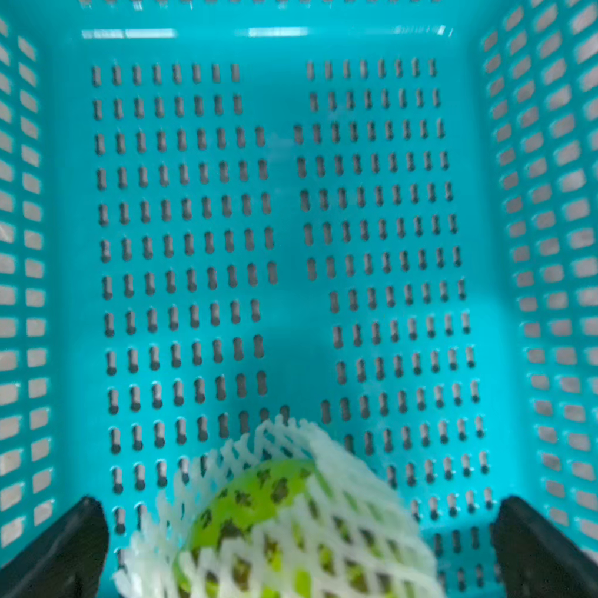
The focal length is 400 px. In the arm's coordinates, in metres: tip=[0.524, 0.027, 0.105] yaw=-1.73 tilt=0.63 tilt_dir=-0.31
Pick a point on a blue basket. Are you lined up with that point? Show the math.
Blue basket: pixel (196, 225)
Where the gripper would land if it went straight down: (290, 512)
Error right in the picture: about -0.036 m
Error up in the picture: about 0.092 m
Picture right, in the arm's axes = (cos(yaw), sin(yaw)) = (cos(-1.73), sin(-1.73)) = (-0.159, -0.987)
Picture up, in the arm's axes = (-sin(yaw), cos(yaw)) = (0.987, -0.159)
Move = error right * picture right + error up * picture up = -0.036 * (-0.159, -0.987) + 0.092 * (0.987, -0.159) = (0.097, 0.021) m
Goal = tip + move = (0.524, 0.027) + (0.097, 0.021) = (0.621, 0.048) m
Length of the move = sqrt(0.097^2 + 0.021^2) = 0.099 m
Lined up (within 0.02 m)? 0.099 >= 0.02, so no
